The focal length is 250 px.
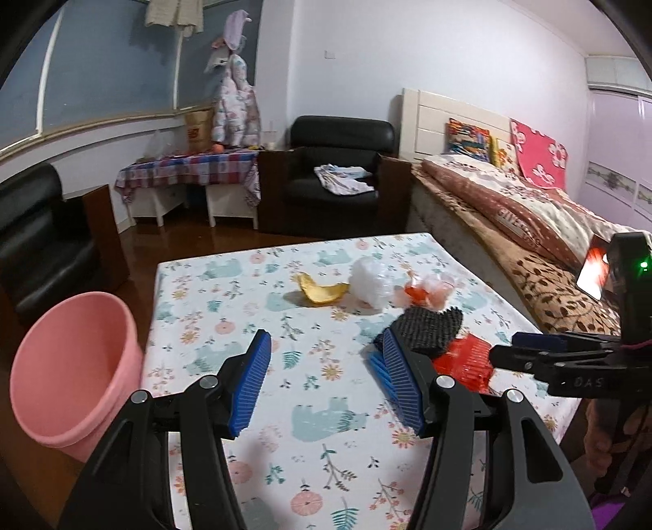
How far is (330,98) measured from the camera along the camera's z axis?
5.615 ft

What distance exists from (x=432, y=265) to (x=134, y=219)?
2.328 m

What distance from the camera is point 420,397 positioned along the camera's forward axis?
7.1cm

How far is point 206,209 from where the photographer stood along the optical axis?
2.013 m

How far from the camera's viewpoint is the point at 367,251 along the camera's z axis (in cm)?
44.1

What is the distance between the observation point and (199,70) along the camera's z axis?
1634 millimetres

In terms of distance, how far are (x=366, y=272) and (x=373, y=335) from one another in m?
0.075

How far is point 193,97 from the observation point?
180.2 centimetres

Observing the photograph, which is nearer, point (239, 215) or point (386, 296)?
point (386, 296)

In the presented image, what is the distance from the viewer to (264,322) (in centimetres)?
28.4

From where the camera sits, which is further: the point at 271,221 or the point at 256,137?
the point at 256,137

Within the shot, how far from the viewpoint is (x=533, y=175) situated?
149.0 cm

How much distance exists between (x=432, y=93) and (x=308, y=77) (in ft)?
3.330

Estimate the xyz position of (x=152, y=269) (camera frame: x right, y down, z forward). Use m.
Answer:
(-0.997, 0.005, 1.185)

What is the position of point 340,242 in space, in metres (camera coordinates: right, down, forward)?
(0.023, -0.047, 0.445)

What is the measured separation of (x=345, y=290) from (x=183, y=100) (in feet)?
8.976

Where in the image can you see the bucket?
[73, 371]

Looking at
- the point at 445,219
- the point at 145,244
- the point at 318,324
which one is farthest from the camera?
the point at 145,244
